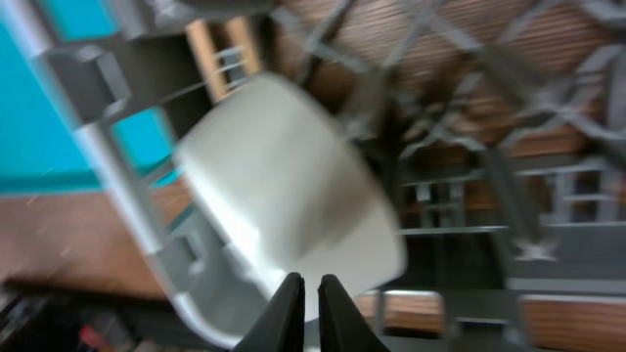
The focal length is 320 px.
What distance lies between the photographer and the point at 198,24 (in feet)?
0.602

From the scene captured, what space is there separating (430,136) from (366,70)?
0.181ft

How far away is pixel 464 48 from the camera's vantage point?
0.167 metres

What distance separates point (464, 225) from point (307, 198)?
13.1 cm

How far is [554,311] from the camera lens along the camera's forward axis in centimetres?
22.4

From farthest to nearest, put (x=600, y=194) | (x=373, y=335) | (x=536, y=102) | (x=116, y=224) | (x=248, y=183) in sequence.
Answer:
(x=116, y=224) > (x=600, y=194) > (x=248, y=183) > (x=536, y=102) > (x=373, y=335)

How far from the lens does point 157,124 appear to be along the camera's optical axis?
9.90 inches

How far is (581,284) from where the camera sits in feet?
0.485

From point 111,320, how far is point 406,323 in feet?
1.113

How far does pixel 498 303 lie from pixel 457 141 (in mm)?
87

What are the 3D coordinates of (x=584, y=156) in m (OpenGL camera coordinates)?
(0.145, 0.009, -0.166)

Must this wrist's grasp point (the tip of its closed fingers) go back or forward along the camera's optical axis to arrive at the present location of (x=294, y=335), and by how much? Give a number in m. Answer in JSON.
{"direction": "back", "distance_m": 0.023}

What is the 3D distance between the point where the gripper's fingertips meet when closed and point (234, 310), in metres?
0.121

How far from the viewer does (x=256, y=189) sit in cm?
10.9

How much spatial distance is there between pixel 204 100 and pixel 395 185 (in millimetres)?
134

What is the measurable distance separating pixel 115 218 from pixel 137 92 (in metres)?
0.223

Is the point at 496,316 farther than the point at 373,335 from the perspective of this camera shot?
Yes

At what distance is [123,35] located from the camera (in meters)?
0.153

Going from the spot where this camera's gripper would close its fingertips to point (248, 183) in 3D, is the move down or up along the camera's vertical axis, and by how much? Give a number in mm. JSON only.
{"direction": "up", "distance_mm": 32}

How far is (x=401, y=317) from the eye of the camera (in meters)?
0.265

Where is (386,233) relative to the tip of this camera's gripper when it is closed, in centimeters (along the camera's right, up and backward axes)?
(2.8, 1.3, -2.2)

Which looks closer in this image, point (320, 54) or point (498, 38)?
point (498, 38)

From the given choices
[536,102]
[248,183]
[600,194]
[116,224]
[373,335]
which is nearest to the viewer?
[373,335]

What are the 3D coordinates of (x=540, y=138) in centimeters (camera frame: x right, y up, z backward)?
(12.8, 2.0, -17.5)

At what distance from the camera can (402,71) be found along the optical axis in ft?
0.597

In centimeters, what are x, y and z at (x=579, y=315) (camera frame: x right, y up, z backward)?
(18.9, -9.9, -22.0)

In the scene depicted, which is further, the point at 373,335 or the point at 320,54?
the point at 320,54
